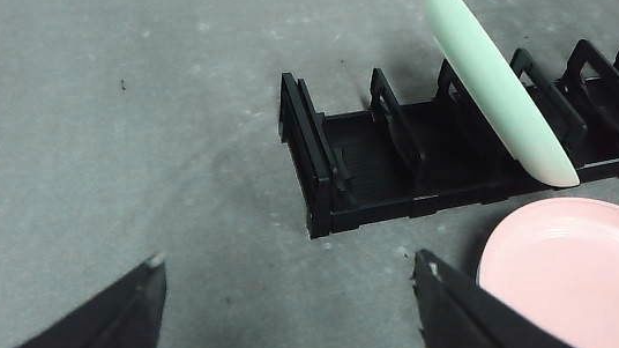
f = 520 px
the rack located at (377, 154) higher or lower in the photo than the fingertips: Higher
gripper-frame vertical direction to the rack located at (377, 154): Down
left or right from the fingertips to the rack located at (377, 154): Right
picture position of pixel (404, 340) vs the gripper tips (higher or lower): Lower
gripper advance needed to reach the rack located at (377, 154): 14in
